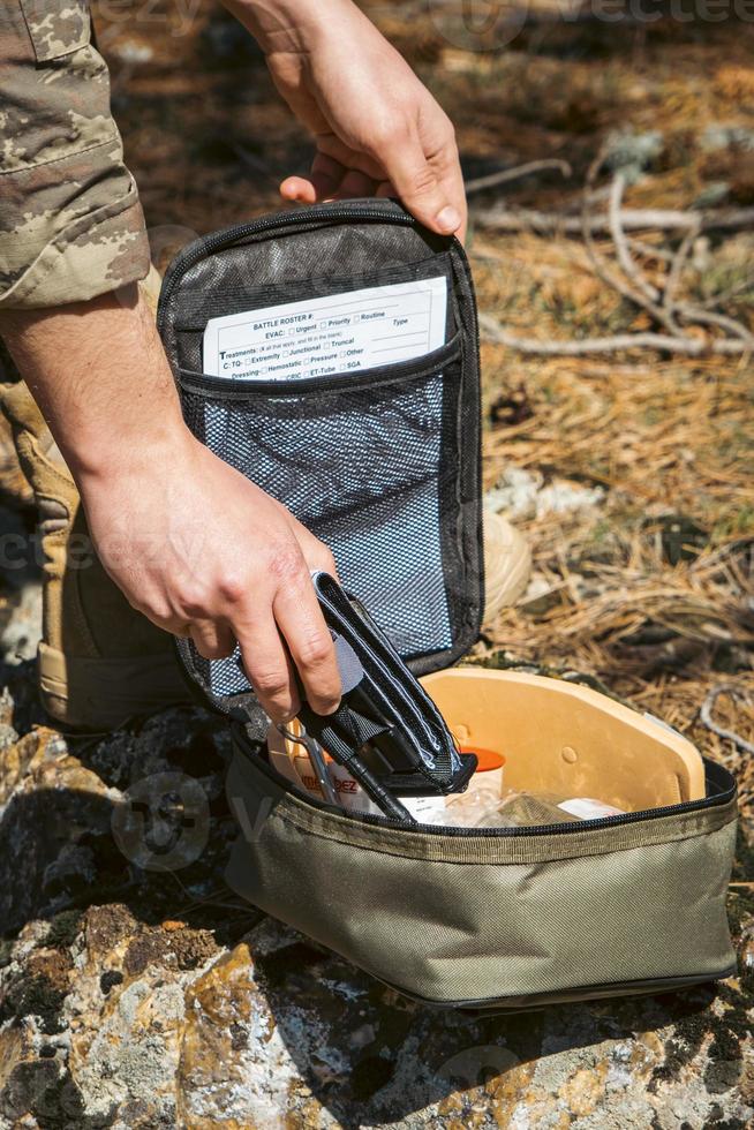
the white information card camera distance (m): 0.736
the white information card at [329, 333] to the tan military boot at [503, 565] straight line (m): 0.212
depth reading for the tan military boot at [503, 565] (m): 0.902
